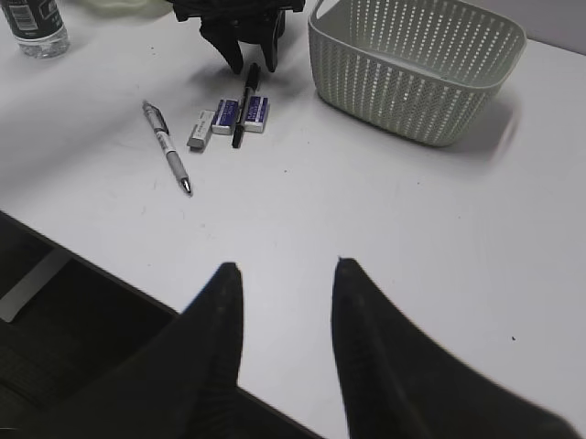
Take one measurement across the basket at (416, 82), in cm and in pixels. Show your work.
Real size ~ 19.2 cm
Edges: (308, 23), (496, 91)
Size in the image = sqrt((496 - 308)**2 + (91 - 23)**2) = 200 px
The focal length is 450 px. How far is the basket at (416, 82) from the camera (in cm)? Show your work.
Distance from the camera = focal length * real size / size in the image = 450 * 19.2 / 200 = 43.2 cm
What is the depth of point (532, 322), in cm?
35.6
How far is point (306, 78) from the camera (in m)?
0.543
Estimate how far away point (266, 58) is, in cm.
50.7
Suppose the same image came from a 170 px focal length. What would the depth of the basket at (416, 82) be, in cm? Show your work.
Distance from the camera = focal length * real size / size in the image = 170 * 19.2 / 200 = 16.3 cm
